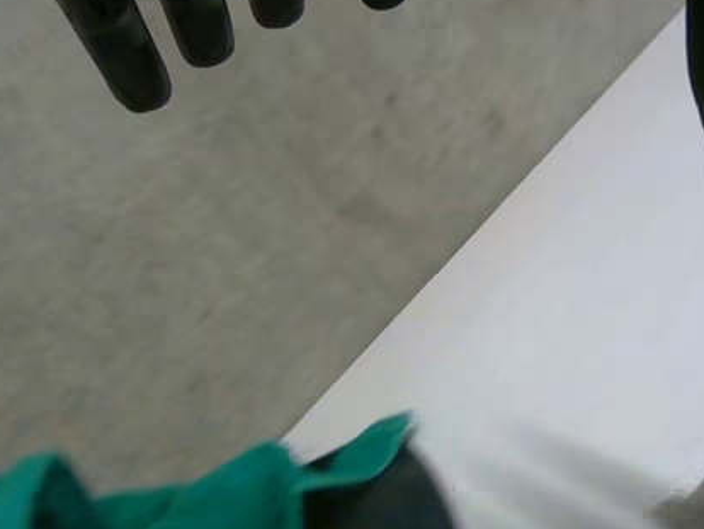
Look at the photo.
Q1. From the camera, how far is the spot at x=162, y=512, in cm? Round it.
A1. 42 cm.

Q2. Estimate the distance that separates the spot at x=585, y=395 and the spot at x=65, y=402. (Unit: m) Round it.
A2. 0.48 m.

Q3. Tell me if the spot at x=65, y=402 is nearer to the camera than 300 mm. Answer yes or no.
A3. No.

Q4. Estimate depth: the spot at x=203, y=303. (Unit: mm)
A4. 658 mm.

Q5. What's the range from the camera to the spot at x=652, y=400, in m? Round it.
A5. 0.30 m.

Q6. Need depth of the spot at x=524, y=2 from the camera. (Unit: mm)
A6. 749 mm.

